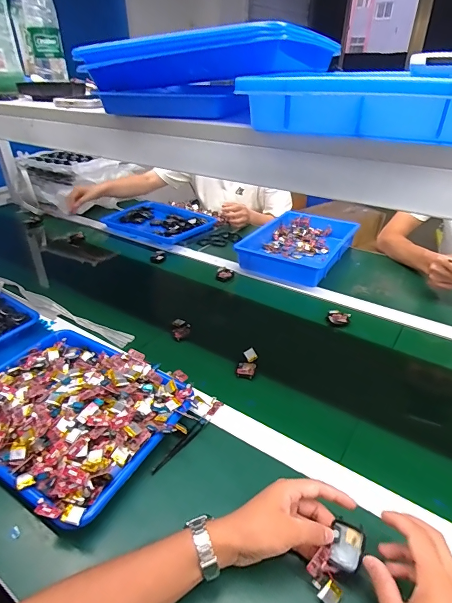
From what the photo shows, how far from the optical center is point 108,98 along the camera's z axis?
1.406 feet

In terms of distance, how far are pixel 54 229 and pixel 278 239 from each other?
84.5 cm

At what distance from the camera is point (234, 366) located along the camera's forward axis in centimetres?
66.9

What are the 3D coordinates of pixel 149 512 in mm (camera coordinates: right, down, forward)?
(-100, 276, 483)

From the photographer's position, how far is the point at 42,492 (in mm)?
446

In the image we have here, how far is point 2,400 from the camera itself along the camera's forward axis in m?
0.53

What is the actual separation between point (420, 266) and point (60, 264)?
1.17 meters

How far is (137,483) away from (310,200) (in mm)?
2336

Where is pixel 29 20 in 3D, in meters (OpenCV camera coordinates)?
(-0.396, -0.566, 0.744)

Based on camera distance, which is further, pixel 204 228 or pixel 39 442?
pixel 204 228

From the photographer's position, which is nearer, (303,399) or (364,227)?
(303,399)

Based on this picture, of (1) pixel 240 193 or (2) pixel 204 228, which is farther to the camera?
(1) pixel 240 193

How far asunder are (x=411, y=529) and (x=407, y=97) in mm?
375

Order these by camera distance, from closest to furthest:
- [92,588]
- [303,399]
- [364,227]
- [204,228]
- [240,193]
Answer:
[92,588]
[303,399]
[204,228]
[240,193]
[364,227]

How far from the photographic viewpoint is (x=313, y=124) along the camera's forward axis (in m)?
0.32

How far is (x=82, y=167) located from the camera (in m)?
1.22

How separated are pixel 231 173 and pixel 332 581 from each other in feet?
1.47

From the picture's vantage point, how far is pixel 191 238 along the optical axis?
1092 millimetres

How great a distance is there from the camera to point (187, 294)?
1.56 meters

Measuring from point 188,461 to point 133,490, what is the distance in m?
0.08

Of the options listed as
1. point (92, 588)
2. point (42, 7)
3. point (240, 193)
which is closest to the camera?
point (92, 588)

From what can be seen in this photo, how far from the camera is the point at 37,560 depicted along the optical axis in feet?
1.38

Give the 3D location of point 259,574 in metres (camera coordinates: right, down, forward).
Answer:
(0.036, 0.294, 0.398)
